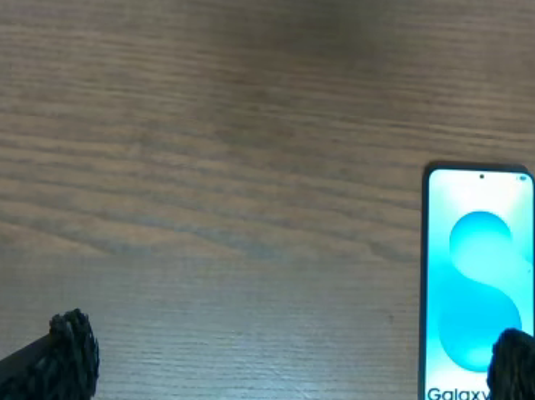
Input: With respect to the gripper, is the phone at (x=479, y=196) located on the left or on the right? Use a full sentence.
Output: In this image, the phone sits on the gripper's right.
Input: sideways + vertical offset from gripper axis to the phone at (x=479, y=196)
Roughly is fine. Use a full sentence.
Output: The gripper should go 12 centimeters to the right and 7 centimeters down.
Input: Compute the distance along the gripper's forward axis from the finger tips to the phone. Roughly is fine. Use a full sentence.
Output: In the pointing direction, the distance still to close between the jaws and the phone is 20 centimeters.
